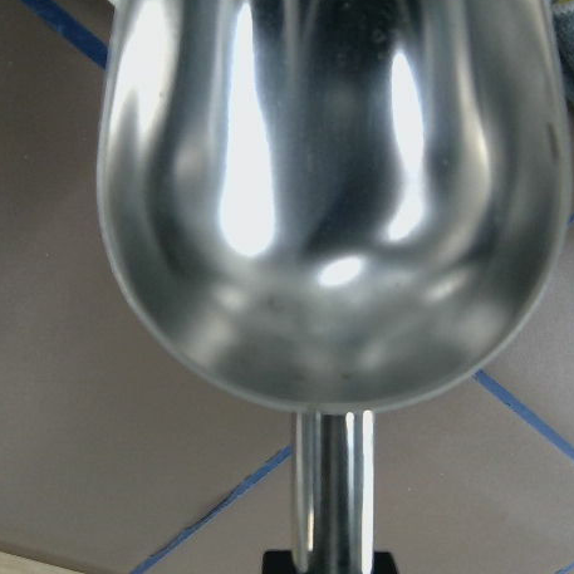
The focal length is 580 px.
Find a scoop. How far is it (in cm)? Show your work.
Location: (334, 147)
Opposite edges: (114, 272), (548, 272)
Size in pixels = 548 - 114 = 434 px
Physical size ≈ 11.3 cm
Depth = focal length × physical size / size in pixels = 580 × 11.3 / 434 = 15.1 cm
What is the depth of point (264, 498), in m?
0.468
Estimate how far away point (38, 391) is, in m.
0.367
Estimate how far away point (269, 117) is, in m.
0.143
